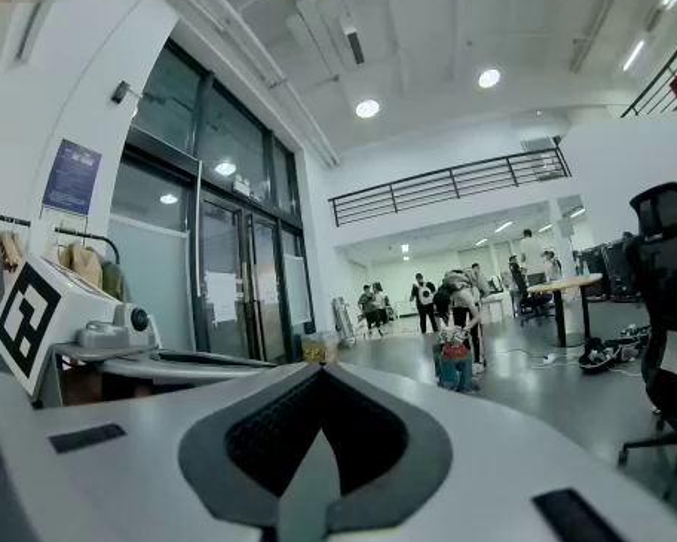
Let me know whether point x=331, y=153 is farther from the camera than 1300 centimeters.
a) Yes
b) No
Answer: b
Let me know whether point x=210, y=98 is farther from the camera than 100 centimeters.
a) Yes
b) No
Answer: a
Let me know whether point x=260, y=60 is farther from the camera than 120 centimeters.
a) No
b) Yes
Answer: b
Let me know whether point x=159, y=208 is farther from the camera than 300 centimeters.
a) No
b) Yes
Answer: a
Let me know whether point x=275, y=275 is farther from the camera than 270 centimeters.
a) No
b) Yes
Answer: b
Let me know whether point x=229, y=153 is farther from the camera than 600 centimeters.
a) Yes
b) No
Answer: b
